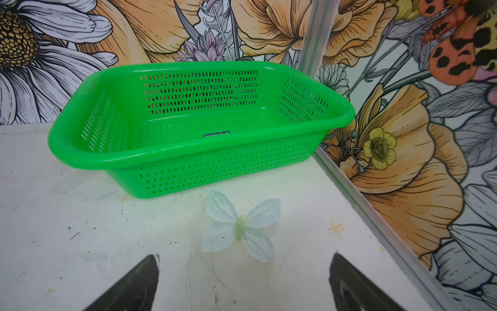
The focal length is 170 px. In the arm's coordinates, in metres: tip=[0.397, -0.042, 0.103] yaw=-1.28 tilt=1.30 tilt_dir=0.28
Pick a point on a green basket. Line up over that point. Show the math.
Green basket: at (178, 126)
Going straight down, the gripper lands at: (236, 308)
Offset right in the image ≈ -0.127 m
Offset up in the image ≈ 0.282 m
Image right, in the arm's axes = (cos(yaw), sin(yaw)) = (cos(-1.28), sin(-1.28)) = (0.287, -0.958)
Image up, in the arm's axes = (-sin(yaw), cos(yaw)) = (0.958, 0.287)
Move = offset right · image right + offset up · image up = -0.127 · (0.287, -0.958) + 0.282 · (0.958, 0.287) = (0.234, 0.203) m
Target = tip + move = (0.397, -0.042) + (0.234, 0.203) = (0.631, 0.161) m
Distance to move = √(0.234² + 0.203²) = 0.310 m
Lined up before the move (within 0.02 m)? 0.310 ≥ 0.02, so no
